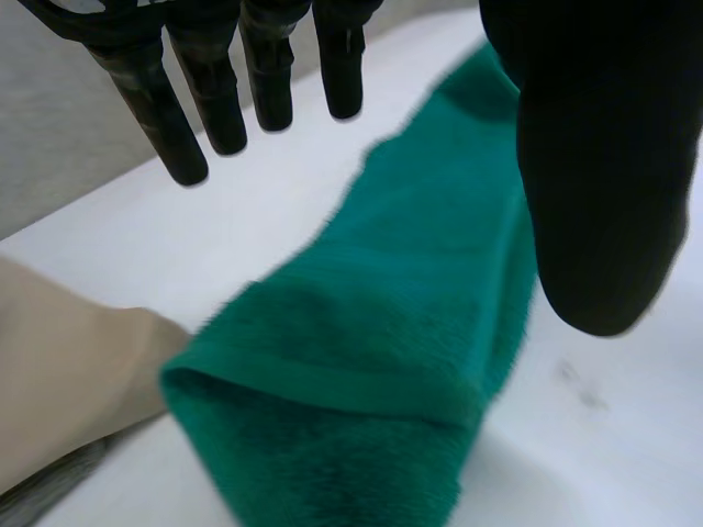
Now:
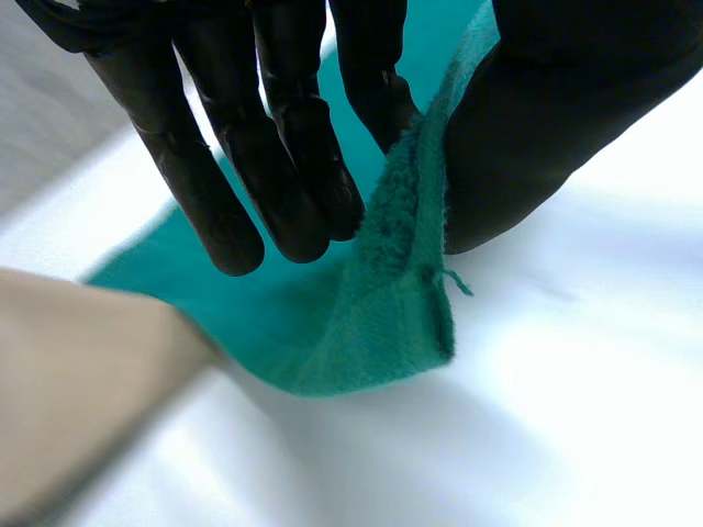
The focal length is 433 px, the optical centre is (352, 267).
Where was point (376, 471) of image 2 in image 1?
out of view
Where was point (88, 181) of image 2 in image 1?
[144, 184]
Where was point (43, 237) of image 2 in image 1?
[90, 231]
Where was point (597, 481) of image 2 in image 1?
out of view
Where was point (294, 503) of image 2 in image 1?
out of view
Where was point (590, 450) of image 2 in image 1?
out of view
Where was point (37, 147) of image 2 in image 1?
[107, 145]
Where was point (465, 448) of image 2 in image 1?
out of view
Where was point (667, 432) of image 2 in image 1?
out of view
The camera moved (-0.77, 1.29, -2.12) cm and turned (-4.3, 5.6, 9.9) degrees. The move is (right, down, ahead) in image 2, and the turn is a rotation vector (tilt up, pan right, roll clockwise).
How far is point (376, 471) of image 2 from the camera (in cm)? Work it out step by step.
In image 1: out of view, so can't triangulate
Depth ≈ 20.4 cm
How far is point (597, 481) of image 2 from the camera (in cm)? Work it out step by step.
In image 1: out of view, so can't triangulate
Depth ≈ 17.4 cm
